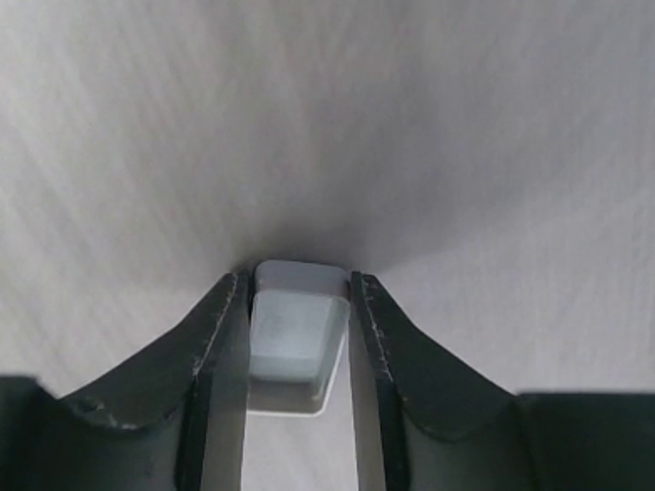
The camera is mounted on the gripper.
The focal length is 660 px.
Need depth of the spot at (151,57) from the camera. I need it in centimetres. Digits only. 11.3
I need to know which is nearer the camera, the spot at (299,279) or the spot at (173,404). spot at (173,404)
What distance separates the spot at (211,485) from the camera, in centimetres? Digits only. 8.3
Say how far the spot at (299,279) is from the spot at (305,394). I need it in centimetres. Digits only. 3.4
